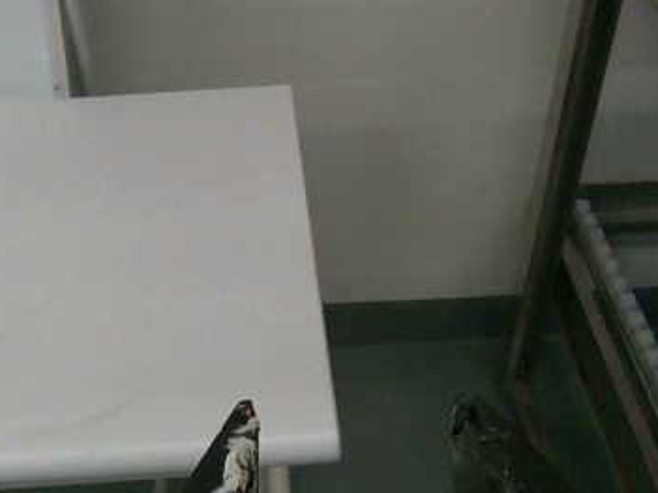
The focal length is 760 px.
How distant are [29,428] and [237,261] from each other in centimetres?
19.9

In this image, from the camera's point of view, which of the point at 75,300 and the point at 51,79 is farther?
the point at 51,79

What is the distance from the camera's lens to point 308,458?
451mm

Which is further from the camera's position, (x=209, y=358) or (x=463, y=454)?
(x=209, y=358)

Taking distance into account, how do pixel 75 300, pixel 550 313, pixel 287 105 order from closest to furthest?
pixel 75 300, pixel 287 105, pixel 550 313

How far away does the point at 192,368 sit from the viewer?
0.500m

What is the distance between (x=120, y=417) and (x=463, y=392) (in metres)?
1.029

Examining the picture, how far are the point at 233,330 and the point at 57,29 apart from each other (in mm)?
457

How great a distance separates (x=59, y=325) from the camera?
0.529 m

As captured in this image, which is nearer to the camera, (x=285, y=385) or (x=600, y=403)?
(x=285, y=385)

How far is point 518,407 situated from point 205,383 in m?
0.933

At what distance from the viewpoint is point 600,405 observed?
3.525 ft

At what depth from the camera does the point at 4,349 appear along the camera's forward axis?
20.10 inches

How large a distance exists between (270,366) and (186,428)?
0.071m

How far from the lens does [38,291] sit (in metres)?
0.557

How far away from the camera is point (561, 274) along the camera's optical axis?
1.204 metres

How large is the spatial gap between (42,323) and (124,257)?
86 millimetres

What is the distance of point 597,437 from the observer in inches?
51.48

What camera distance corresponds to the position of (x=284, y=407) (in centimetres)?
47.5

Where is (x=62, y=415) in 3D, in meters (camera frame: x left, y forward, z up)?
(0.167, 0.467, -0.106)

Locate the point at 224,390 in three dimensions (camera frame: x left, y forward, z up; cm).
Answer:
(6.7, 48.4, -9.3)

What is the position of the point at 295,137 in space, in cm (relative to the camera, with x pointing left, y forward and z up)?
(3.2, 72.5, 10.3)

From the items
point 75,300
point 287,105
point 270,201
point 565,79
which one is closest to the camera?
point 75,300
